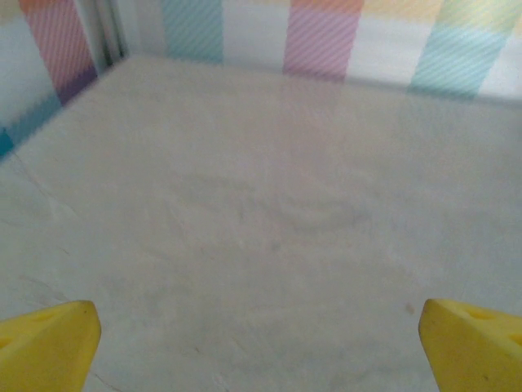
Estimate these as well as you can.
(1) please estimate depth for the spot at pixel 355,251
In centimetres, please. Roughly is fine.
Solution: 24cm
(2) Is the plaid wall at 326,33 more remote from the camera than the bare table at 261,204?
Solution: yes
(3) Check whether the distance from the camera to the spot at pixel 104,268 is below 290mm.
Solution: yes
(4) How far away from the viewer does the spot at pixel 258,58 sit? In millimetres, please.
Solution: 452mm
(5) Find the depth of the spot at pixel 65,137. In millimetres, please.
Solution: 317mm
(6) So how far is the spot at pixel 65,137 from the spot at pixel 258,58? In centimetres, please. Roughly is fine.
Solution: 27cm
